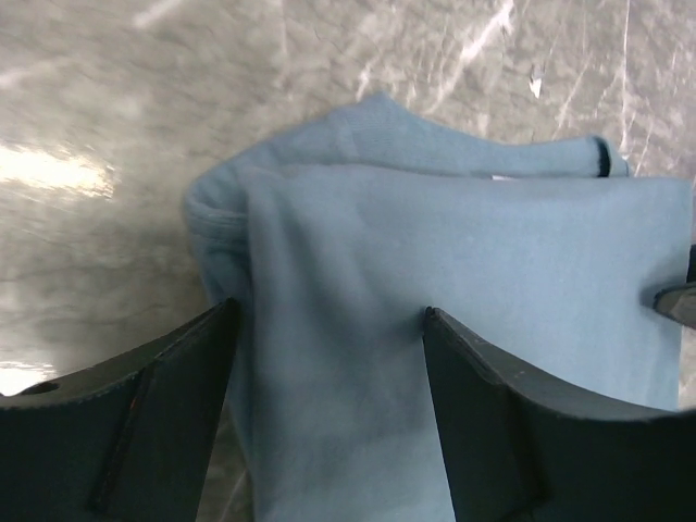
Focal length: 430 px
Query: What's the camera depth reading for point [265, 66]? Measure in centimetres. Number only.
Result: 16
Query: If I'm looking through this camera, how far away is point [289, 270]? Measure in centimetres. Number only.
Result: 14
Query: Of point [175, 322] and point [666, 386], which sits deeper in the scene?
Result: point [666, 386]
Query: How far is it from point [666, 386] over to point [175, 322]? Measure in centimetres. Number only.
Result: 29
